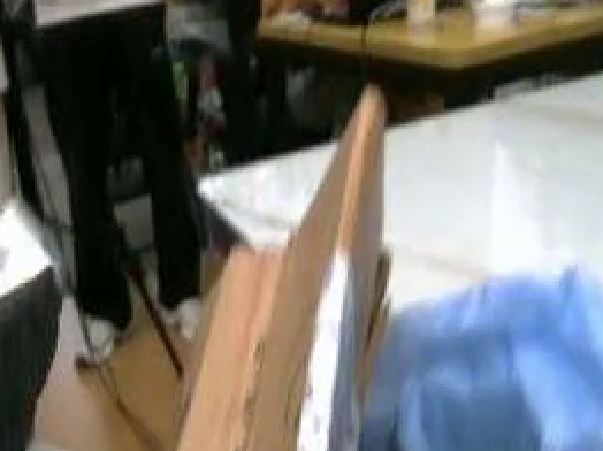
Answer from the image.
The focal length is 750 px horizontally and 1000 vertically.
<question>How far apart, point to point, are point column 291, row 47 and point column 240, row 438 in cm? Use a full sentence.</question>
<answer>The distance separating point column 291, row 47 and point column 240, row 438 is roughly 196.4 centimetres.</answer>
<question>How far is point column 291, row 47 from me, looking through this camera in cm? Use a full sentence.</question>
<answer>The range from the camera to point column 291, row 47 is 213.2 centimetres.</answer>
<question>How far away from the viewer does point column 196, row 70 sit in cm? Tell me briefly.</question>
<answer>The depth of point column 196, row 70 is 332.7 centimetres.</answer>
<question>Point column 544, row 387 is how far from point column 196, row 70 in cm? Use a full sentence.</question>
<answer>The distance from point column 196, row 70 to point column 544, row 387 is 321.9 centimetres.</answer>
